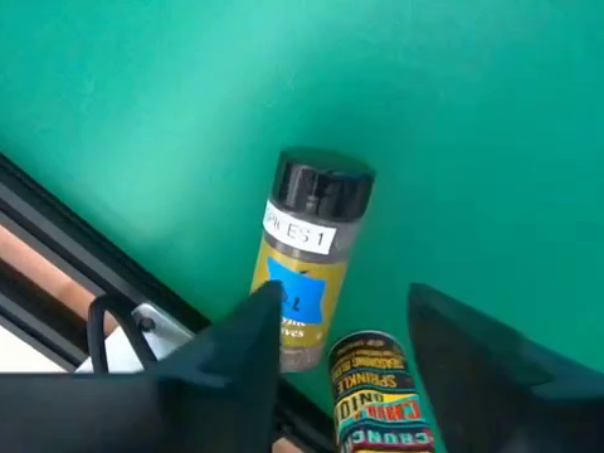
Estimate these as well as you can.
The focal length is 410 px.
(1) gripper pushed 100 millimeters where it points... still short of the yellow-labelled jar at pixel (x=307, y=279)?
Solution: No.
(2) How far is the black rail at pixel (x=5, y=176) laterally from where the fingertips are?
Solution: Close to 16.0 centimeters to the left.
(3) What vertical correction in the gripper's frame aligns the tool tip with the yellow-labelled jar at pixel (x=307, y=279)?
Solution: Shift 2.7 centimeters down.
